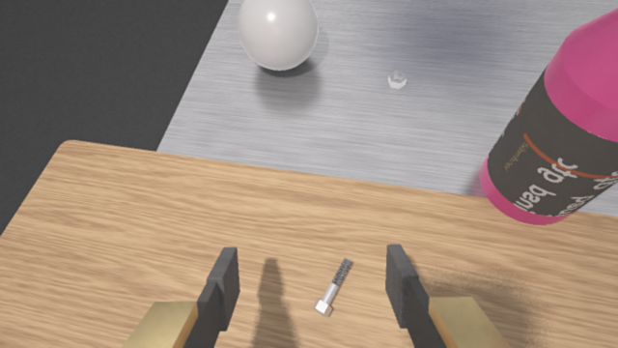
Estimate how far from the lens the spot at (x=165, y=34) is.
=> 55.2 in.
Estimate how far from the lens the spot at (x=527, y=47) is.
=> 12.1 in.
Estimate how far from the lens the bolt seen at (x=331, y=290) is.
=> 8.2 in.
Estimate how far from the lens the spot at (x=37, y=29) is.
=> 58.2 in.
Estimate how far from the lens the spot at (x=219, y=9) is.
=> 57.3 in.
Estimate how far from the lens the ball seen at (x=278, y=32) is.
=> 10.3 in.
